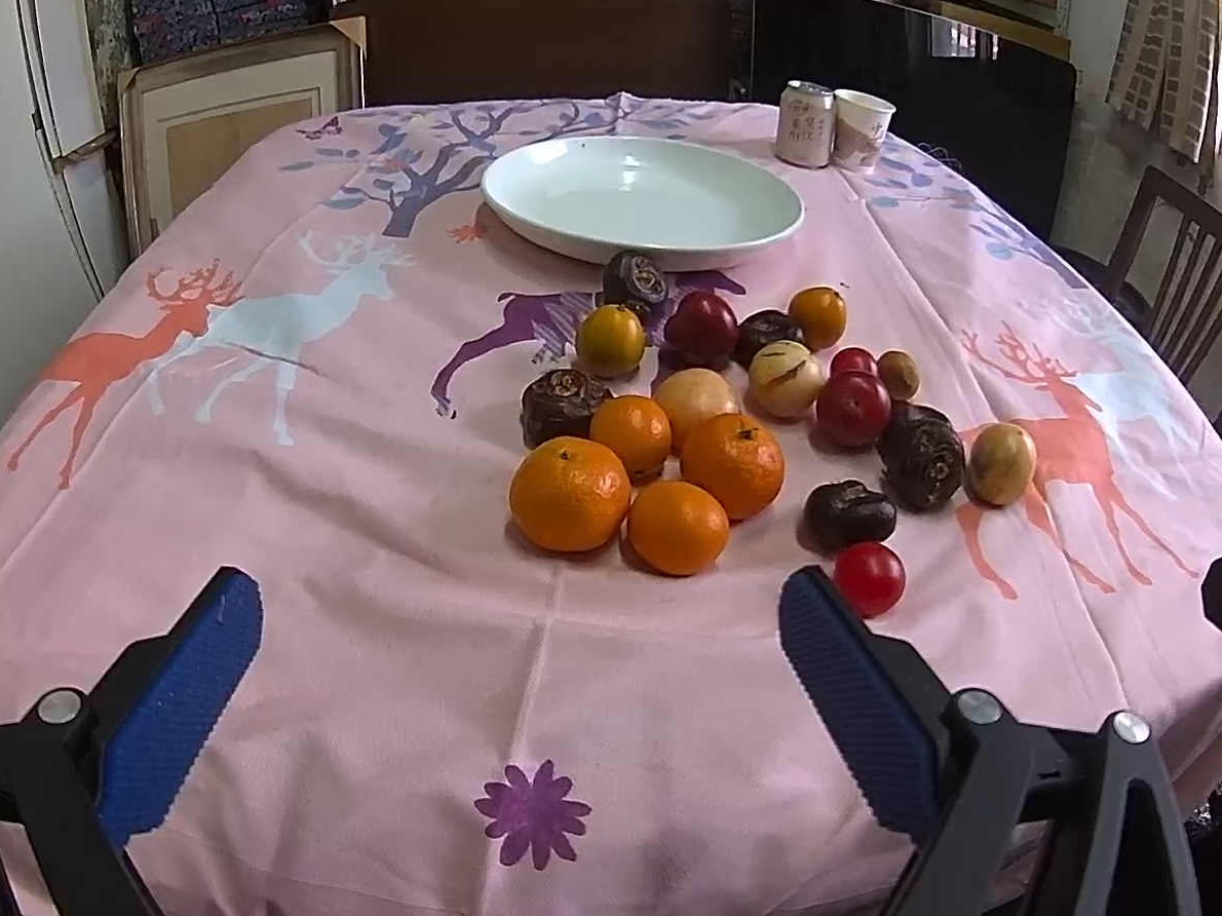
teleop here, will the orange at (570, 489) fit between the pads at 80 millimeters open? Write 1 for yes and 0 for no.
1
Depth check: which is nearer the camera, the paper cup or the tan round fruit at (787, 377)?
the tan round fruit
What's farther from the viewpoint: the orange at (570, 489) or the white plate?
the white plate
